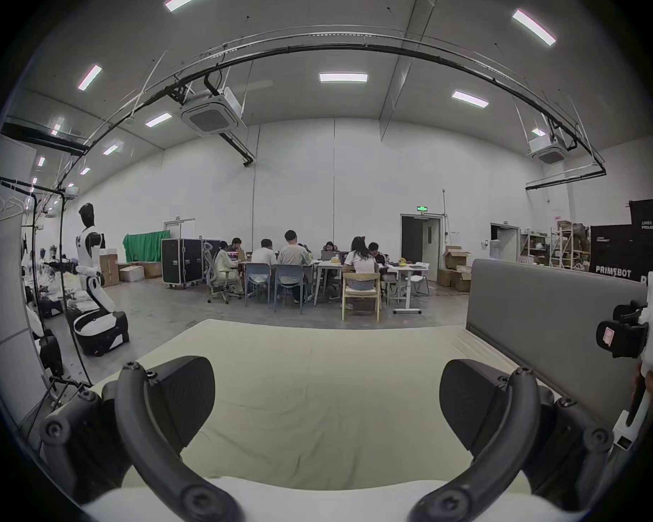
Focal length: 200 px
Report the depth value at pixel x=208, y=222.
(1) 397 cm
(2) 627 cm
2
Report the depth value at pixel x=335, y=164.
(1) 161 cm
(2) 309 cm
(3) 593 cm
3
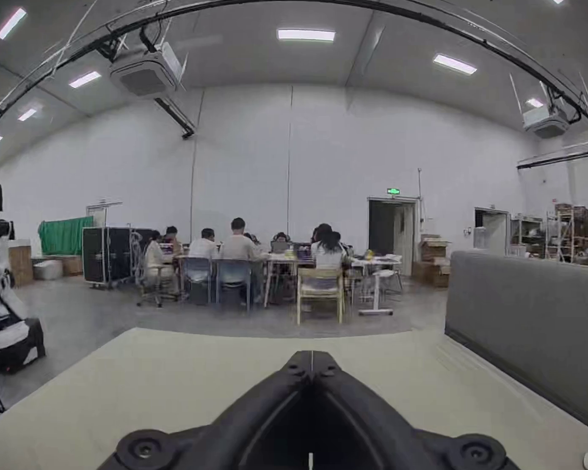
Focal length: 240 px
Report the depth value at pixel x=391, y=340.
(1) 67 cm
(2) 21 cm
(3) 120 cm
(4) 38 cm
3
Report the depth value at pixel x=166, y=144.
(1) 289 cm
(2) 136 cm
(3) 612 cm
3
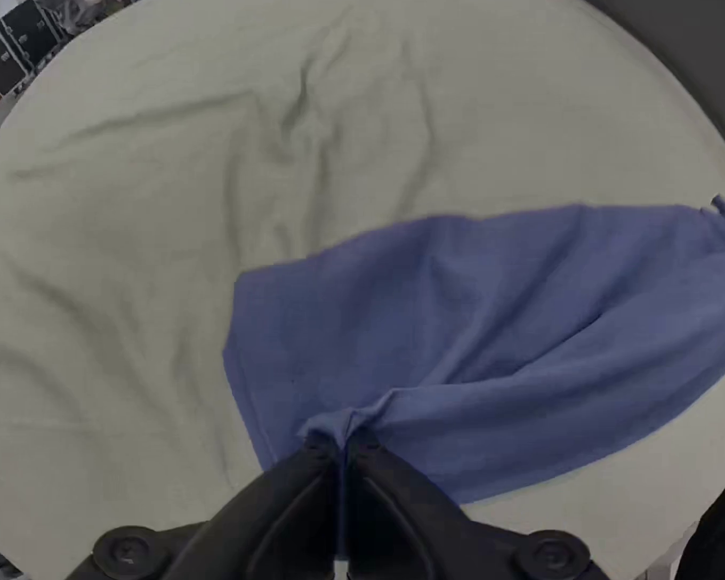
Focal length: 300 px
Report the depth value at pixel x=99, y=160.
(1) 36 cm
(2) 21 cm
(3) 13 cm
2
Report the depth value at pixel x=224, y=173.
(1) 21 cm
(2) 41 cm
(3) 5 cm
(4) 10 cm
1
